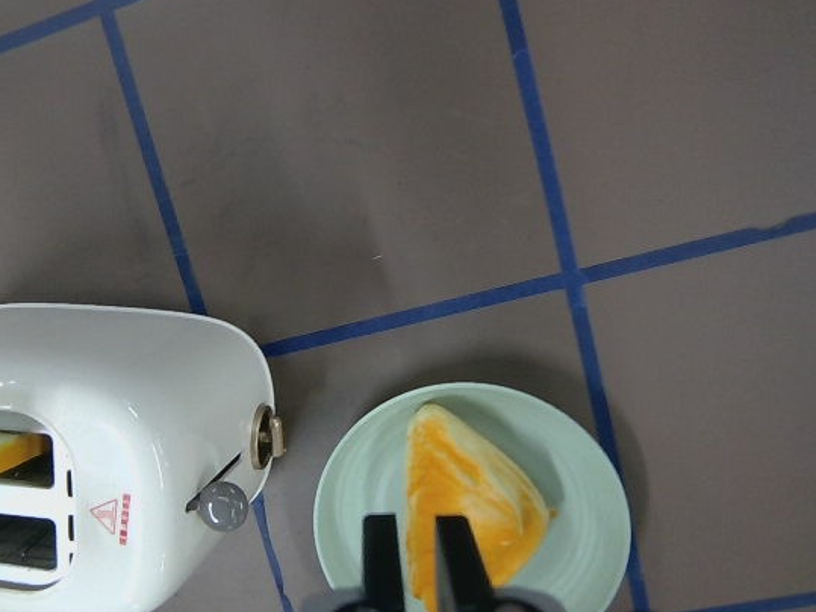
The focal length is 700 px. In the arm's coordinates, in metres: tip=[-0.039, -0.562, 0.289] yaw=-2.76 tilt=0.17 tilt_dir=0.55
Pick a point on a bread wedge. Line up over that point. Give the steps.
Bread wedge: pixel (473, 500)
Going straight down, the gripper lands at: (459, 330)
Offset right in the image ≈ 0.010 m
Offset up in the image ≈ -0.095 m
Image right, in the arm's axes = (cos(yaw), sin(yaw)) = (cos(-2.76), sin(-2.76)) = (-0.928, -0.372)
Image up, in the arm's axes = (-sin(yaw), cos(yaw)) = (0.372, -0.928)
Move = offset right · image right + offset up · image up = 0.010 · (-0.928, -0.372) + (-0.095) · (0.372, -0.928) = (-0.045, 0.084) m
Target = tip + move = (-0.039, -0.562) + (-0.045, 0.084) = (-0.084, -0.478) m
Distance to move = √((-0.045)² + 0.084²) = 0.095 m
Already lined up (within 0.02 m)? 0.095 ≥ 0.02, so no
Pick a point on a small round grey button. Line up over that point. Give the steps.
Small round grey button: pixel (224, 505)
Going straight down, the gripper lands at: (459, 330)
Offset right in the image ≈ -0.103 m
Offset up in the image ≈ -0.059 m
Image right, in the arm's axes = (cos(yaw), sin(yaw)) = (cos(-2.76), sin(-2.76)) = (-0.928, -0.372)
Image up, in the arm's axes = (-sin(yaw), cos(yaw)) = (0.372, -0.928)
Move = offset right · image right + offset up · image up = -0.103 · (-0.928, -0.372) + (-0.059) · (0.372, -0.928) = (0.074, 0.093) m
Target = tip + move = (-0.039, -0.562) + (0.074, 0.093) = (0.035, -0.469) m
Distance to move = √(0.074² + 0.093²) = 0.119 m
Already lined up (within 0.02 m)? 0.119 ≥ 0.02, so no
